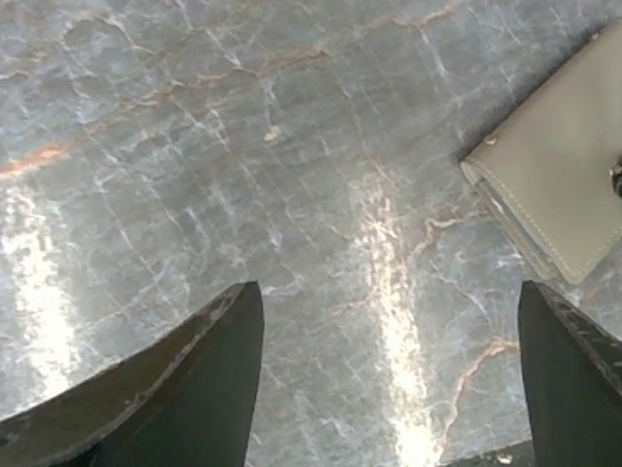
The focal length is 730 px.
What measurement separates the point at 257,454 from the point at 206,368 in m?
0.225

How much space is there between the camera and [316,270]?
0.314 m

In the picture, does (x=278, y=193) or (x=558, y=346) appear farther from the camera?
(x=278, y=193)

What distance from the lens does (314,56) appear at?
306 millimetres

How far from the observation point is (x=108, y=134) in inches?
11.54

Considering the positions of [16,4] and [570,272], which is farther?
[570,272]

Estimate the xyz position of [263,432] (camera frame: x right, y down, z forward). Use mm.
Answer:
(-19, 84, 315)

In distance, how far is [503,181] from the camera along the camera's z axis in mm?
309

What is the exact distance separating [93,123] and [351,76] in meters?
0.105

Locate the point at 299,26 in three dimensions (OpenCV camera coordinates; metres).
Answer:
(-0.004, -0.086, 0.304)

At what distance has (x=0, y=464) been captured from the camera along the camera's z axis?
65 millimetres

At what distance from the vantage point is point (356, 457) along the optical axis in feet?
1.065

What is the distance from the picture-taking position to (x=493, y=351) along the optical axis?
0.334 metres

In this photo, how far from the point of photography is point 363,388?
1.058 ft

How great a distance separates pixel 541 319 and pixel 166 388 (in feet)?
0.202

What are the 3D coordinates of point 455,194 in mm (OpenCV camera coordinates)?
(66, -17, 324)

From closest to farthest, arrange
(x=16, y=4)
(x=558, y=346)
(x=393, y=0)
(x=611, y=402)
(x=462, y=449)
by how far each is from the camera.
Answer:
1. (x=611, y=402)
2. (x=558, y=346)
3. (x=16, y=4)
4. (x=393, y=0)
5. (x=462, y=449)

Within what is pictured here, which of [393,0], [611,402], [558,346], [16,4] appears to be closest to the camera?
[611,402]

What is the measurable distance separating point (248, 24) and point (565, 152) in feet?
0.487

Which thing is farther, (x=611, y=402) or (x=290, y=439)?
(x=290, y=439)

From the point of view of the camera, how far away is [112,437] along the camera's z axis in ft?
0.254

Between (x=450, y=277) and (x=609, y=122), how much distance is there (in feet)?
0.336

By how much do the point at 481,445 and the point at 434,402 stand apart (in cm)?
3.4
